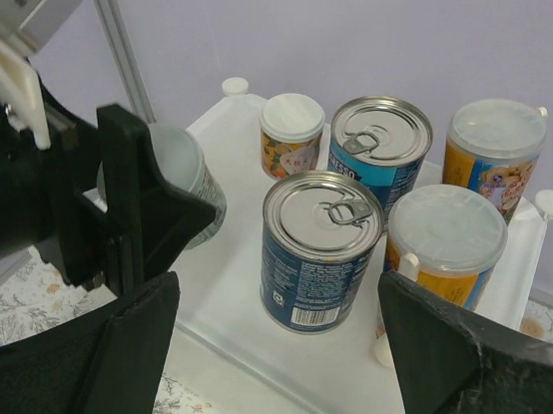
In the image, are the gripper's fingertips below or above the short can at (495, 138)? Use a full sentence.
In the image, the gripper's fingertips are below the short can at (495, 138).
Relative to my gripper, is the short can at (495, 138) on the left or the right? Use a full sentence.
The side of the gripper that the short can at (495, 138) is on is the right.
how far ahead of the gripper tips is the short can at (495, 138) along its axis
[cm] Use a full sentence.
In the pointing direction, the distance still to close between the jaws and the short can at (495, 138) is 14.4 cm.
